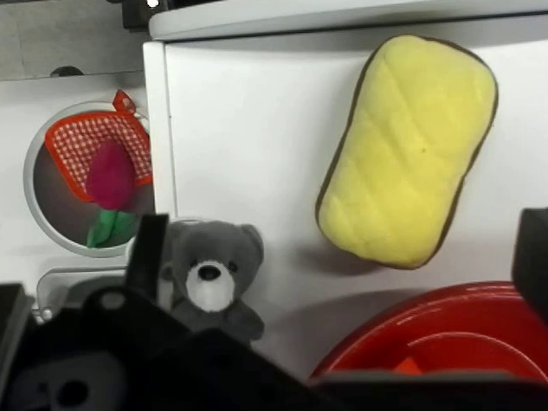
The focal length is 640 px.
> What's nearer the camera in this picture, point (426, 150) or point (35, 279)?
Point (426, 150) is the nearer one.
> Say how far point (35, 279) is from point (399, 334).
About 50.5 centimeters apart.
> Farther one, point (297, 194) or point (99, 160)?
That's point (99, 160).
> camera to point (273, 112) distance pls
Point (273, 112) sits about 27.3 centimeters away.
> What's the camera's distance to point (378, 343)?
Approximately 26.5 centimeters.
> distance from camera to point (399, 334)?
Estimated at 26.8 centimeters.
